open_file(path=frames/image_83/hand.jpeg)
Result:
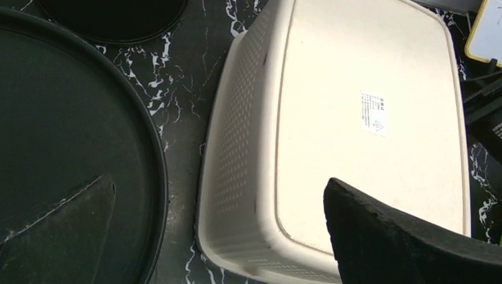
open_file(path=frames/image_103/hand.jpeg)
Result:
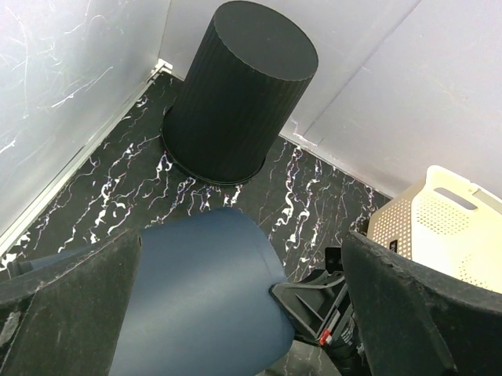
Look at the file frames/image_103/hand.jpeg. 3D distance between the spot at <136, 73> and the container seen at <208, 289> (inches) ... 21.2
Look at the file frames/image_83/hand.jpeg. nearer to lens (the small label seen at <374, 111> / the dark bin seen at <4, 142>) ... dark bin
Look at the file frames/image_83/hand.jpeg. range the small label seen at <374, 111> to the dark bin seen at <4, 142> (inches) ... 11.9
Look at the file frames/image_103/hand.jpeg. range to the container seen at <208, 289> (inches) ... 13.9
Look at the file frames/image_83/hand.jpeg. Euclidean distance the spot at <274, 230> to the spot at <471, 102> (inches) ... 13.2
